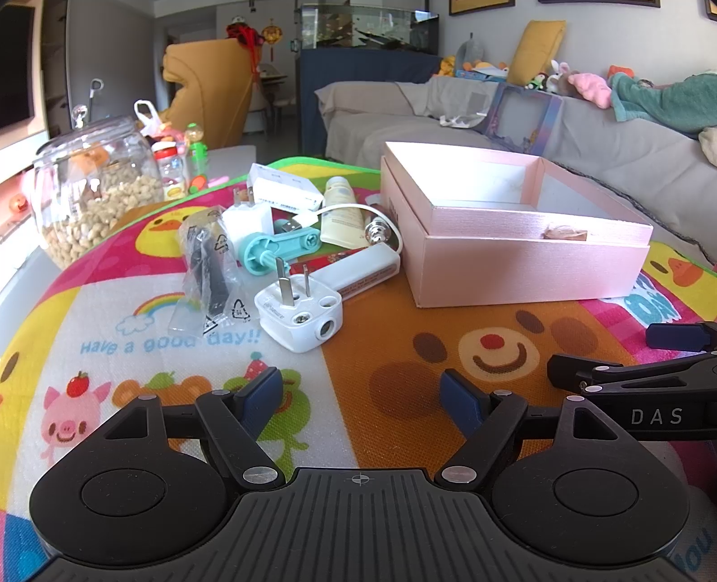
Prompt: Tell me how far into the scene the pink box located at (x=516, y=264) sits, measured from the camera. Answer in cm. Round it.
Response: 20 centimetres.

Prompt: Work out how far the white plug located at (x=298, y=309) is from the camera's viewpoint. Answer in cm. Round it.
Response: Maybe 18 centimetres.

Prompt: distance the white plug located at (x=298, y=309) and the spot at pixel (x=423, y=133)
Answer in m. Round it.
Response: It comes to 1.23 metres.

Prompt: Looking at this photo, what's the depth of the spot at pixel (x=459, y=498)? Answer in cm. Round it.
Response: Roughly 5 centimetres.

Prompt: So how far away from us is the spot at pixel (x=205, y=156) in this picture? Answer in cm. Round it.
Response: About 115 centimetres from the camera.

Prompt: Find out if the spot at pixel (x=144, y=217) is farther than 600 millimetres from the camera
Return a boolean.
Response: false

